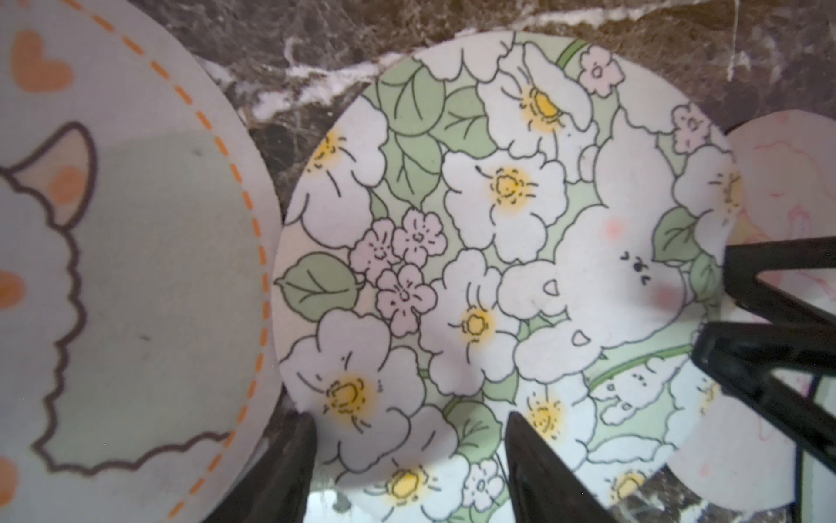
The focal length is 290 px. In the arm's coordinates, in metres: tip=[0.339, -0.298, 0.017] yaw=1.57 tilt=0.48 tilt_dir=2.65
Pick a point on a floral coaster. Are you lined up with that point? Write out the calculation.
Floral coaster: pixel (497, 271)
Going straight down, the gripper lands at: (407, 414)
Error right in the image ≈ 0.033 m
Error up in the image ≈ 0.046 m
Image right, in the arm's axes = (cos(yaw), sin(yaw)) = (cos(1.57), sin(1.57)) = (0.001, 1.000)
Image up, in the arm's axes = (-sin(yaw), cos(yaw)) = (-1.000, 0.001)
Move = error right · image right + error up · image up = 0.033 · (0.001, 1.000) + 0.046 · (-1.000, 0.001) = (-0.046, 0.033) m
Goal = tip + move = (0.339, -0.298) + (-0.046, 0.033) = (0.293, -0.265) m
Distance to move = √((-0.046)² + 0.033²) = 0.057 m
Lined up (within 0.02 m)? 0.057 ≥ 0.02, so no
